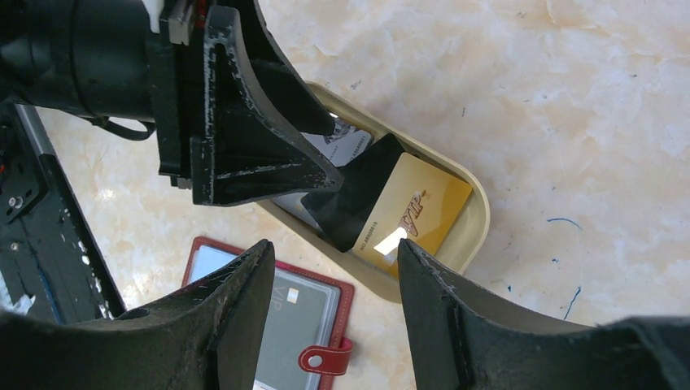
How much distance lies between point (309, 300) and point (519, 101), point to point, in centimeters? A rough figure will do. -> roughly 22 cm
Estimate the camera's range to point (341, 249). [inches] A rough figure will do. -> roughly 11 in
